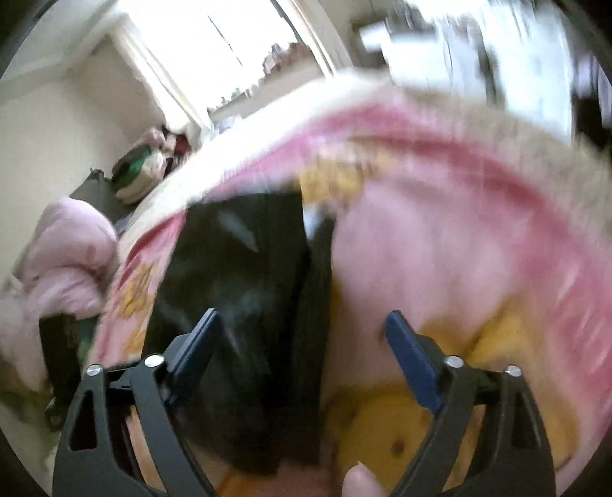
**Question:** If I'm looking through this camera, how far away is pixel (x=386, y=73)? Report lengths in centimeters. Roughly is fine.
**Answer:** 183 cm

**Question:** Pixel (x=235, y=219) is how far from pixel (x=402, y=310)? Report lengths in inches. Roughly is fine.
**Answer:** 7 in

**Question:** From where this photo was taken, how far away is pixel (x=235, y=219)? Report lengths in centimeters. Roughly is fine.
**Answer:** 23 cm

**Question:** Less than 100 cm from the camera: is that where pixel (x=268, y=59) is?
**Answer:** no

